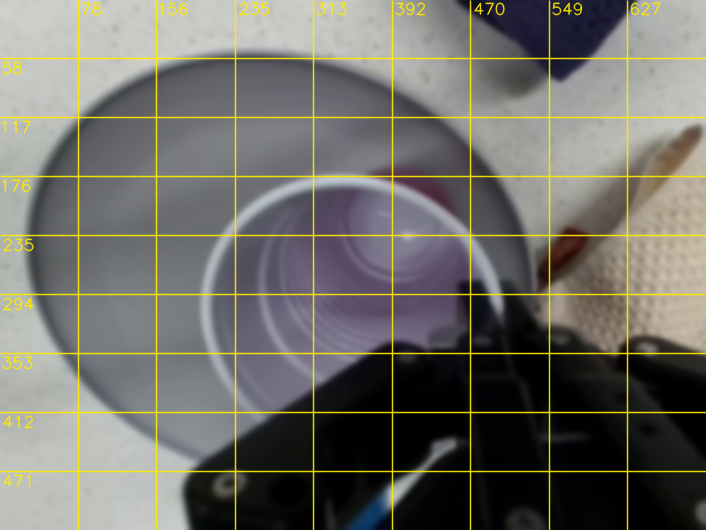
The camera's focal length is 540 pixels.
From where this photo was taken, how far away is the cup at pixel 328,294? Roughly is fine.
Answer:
9 in.
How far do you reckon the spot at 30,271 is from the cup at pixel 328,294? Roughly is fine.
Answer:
7 in.
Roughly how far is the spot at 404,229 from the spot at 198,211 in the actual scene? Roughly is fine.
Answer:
4 in.
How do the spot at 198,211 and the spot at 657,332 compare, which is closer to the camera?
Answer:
The spot at 657,332.
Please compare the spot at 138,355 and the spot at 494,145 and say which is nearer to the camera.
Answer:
The spot at 494,145.
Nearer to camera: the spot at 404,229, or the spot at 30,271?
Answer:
The spot at 404,229.
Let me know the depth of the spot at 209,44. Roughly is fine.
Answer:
10 in.
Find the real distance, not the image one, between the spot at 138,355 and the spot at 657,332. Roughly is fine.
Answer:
11 in.
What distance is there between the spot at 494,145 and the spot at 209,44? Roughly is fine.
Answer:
5 in.
